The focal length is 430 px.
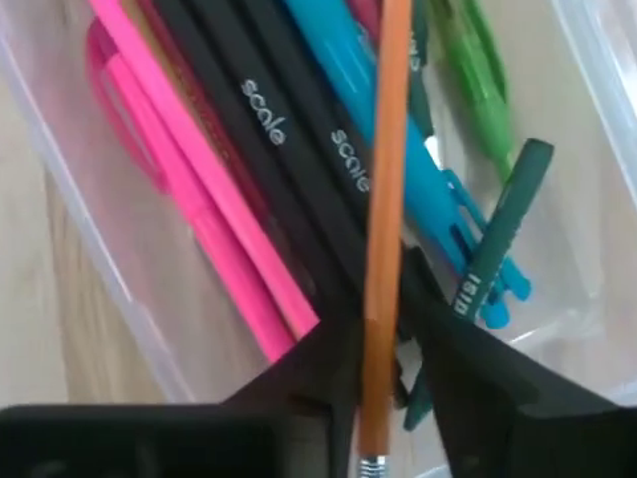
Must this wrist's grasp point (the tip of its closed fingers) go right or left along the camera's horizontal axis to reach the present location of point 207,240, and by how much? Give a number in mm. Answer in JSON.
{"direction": "left", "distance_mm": 50}

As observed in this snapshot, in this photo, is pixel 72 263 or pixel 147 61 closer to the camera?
pixel 147 61

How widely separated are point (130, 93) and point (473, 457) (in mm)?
120

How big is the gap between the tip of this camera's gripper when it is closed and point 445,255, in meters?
0.026

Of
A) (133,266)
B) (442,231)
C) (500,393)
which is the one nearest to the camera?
(500,393)

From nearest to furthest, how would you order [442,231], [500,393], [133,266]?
[500,393], [442,231], [133,266]

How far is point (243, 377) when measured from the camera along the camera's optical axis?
0.457 ft

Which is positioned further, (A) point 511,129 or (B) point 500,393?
(A) point 511,129

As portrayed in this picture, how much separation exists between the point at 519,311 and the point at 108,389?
13.4 cm

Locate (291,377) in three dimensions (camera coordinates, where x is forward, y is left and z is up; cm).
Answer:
(6.6, 0.4, -2.1)

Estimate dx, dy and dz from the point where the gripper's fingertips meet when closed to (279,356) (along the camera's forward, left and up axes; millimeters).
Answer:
(17, 30, -14)

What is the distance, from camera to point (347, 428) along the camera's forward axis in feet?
0.253

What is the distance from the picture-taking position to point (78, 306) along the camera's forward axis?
0.140 meters

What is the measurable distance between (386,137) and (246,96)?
4.1 cm

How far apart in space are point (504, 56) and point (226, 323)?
0.123 meters

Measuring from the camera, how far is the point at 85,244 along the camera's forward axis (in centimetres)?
14.0

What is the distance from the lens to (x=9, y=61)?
13.8cm

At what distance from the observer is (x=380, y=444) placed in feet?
0.304

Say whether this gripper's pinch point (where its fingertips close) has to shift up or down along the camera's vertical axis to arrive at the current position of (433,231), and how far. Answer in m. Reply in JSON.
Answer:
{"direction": "up", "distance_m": 0.021}

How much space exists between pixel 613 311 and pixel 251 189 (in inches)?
4.83

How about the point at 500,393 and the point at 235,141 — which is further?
the point at 235,141

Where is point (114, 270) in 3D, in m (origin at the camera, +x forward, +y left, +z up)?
(0.139, 0.063, -0.010)

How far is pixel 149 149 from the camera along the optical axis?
0.124m

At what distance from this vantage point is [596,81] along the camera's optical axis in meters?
0.133

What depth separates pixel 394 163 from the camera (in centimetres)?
9.7

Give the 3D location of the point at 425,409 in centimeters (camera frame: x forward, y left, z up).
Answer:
(12.4, -3.1, -5.0)

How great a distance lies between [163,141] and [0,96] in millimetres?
60
